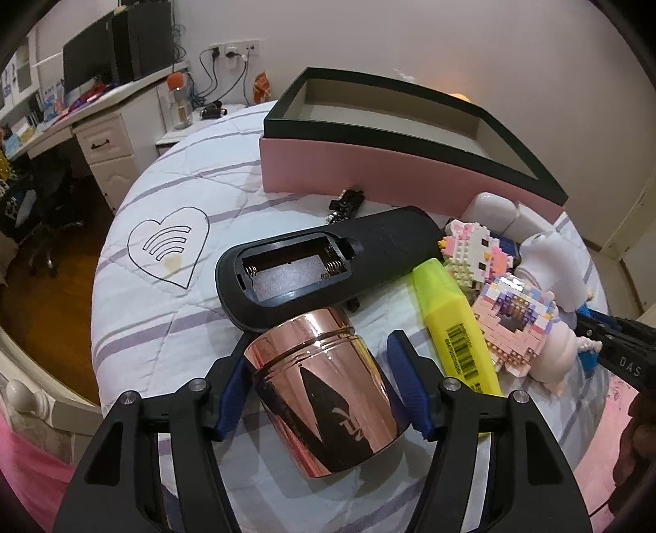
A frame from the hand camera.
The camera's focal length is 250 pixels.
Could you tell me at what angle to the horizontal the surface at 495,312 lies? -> 26 deg.
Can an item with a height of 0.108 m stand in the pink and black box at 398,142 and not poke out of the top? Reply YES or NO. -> NO.
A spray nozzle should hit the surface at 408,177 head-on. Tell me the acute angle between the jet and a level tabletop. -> 2 deg.
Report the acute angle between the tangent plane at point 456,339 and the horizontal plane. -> 40 deg.
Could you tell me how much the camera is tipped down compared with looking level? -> 53 deg.
